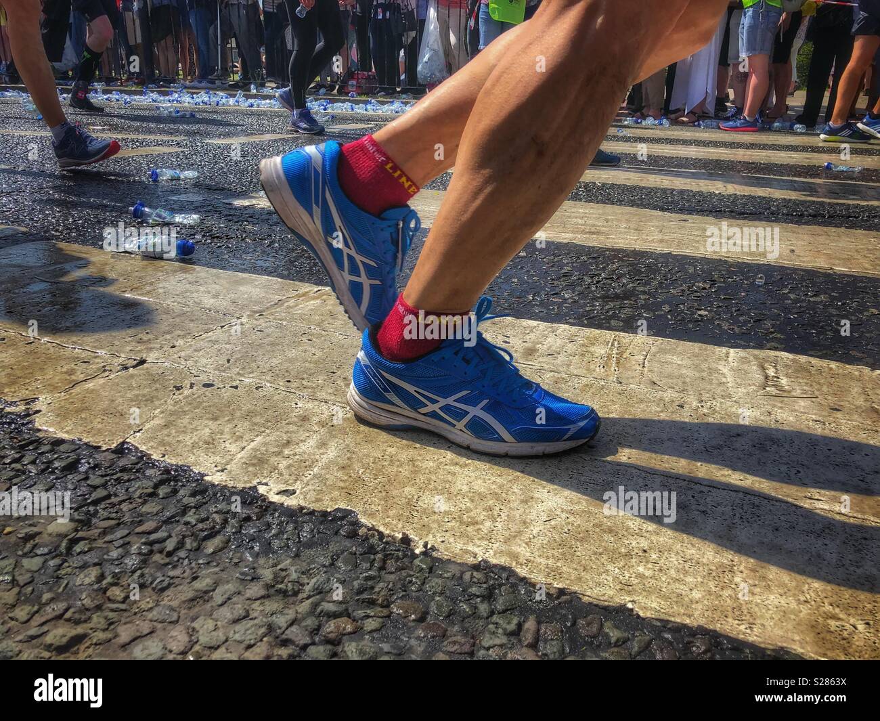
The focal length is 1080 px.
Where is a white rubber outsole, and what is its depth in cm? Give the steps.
Pixel: (451, 432)
Endpoints: (348, 404), (591, 439)
Size in the image = √((591 - 348)² + (439 - 404)²) = 246 px
Physical size ≈ 29.9 cm
Distance from the camera = focal length × physical size / size in the image = 1080 × 29.9 / 246 = 131.3 cm
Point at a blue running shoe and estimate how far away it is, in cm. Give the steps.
Pixel: (468, 398)
Endpoints: (354, 372), (598, 428)
Size in the image = √((598 - 354)² + (428 - 372)²) = 250 px
Physical size ≈ 30.1 cm
Distance from the camera = focal length × physical size / size in the image = 1080 × 30.1 / 250 = 130.0 cm
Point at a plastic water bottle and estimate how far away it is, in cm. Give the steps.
Pixel: (156, 248)
Endpoints: (113, 248), (194, 249)
Size in the image = √((194 - 113)² + (249 - 248)²) = 81 px
Physical size ≈ 15.4 cm
Distance from the camera = focal length × physical size / size in the image = 1080 × 15.4 / 81 = 205.3 cm
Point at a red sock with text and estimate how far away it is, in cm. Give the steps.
Pixel: (410, 332)
Endpoints: (378, 345), (469, 311)
Size in the image = √((469 - 378)² + (345 - 311)²) = 97 px
Physical size ≈ 11.6 cm
Distance from the camera = focal length × physical size / size in the image = 1080 × 11.6 / 97 = 129.2 cm
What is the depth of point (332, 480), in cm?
120.9
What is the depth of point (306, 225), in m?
1.42
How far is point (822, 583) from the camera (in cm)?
106.5
